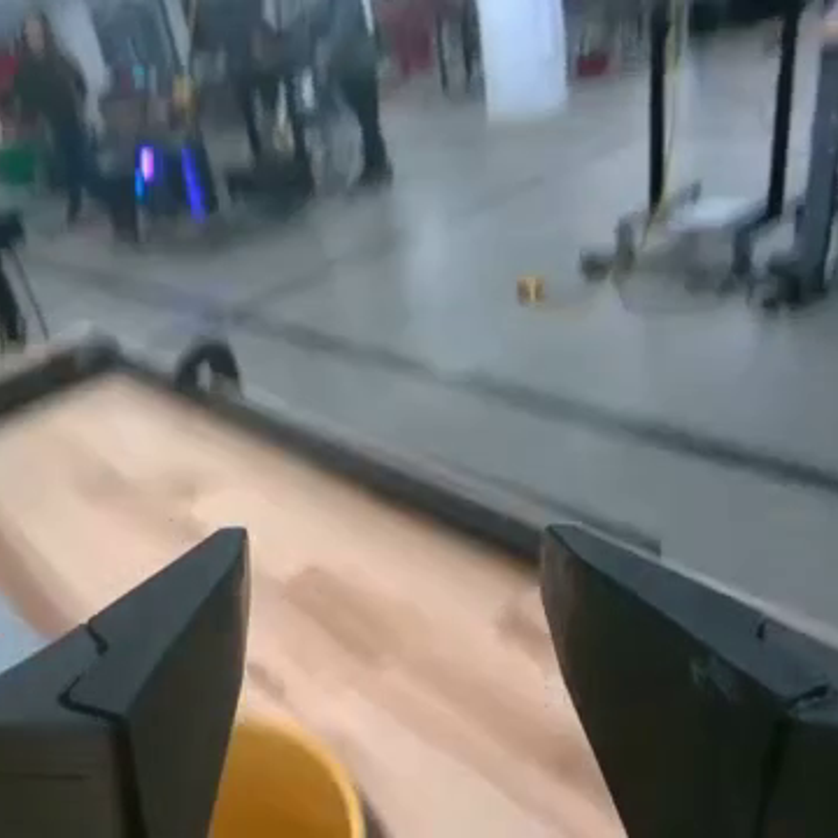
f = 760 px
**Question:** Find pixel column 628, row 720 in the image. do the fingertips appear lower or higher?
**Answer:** Higher

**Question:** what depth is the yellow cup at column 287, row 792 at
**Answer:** Roughly 224 millimetres

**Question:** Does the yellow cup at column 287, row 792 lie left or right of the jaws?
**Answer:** Left

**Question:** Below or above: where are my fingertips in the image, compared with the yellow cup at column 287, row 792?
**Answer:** Above

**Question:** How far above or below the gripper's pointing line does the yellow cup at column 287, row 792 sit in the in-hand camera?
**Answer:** Down: 126 millimetres

